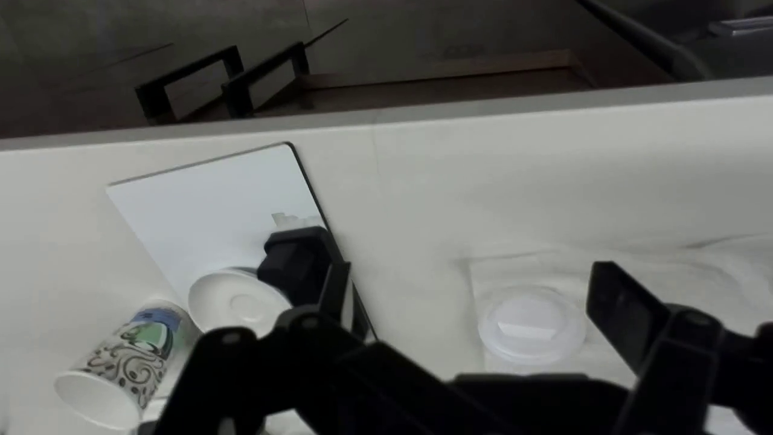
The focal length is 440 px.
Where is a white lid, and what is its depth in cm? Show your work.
Location: (532, 321)
Edges: (478, 325), (585, 325)
Size in pixels = 585 - 478 = 107 px
Actual size: about 9.7 cm
Distance from the camera = focal length * actual size / size in pixels = 440 * 9.7 / 107 = 39.9 cm
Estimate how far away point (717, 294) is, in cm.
36.6
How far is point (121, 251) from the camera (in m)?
0.47
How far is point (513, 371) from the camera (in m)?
0.46
